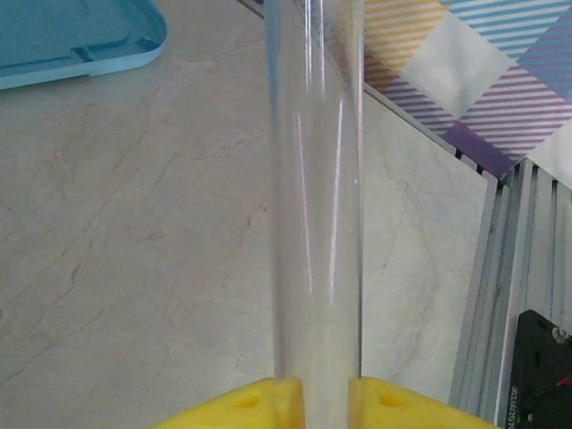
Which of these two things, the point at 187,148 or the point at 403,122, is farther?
the point at 403,122

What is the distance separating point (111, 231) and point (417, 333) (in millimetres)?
217

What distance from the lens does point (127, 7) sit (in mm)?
373

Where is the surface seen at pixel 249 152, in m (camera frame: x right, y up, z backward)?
(-0.027, 0.047, -0.354)

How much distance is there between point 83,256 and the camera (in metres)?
0.264

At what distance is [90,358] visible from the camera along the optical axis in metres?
0.238

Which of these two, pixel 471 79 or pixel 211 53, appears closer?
pixel 211 53

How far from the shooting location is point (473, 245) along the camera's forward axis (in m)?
0.404

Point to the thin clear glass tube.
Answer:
(319, 180)

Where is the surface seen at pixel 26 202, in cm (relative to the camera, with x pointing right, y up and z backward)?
(-14.4, 0.7, -26.7)

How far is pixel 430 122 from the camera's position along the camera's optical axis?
0.545 m

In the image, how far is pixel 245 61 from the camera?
407mm

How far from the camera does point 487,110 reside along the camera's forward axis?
0.508 metres

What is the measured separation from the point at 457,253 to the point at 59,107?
321 mm

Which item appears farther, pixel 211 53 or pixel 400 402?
pixel 211 53

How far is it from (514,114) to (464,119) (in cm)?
5.3

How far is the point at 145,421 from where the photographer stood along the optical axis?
23.2 centimetres

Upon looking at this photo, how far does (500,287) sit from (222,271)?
0.841ft
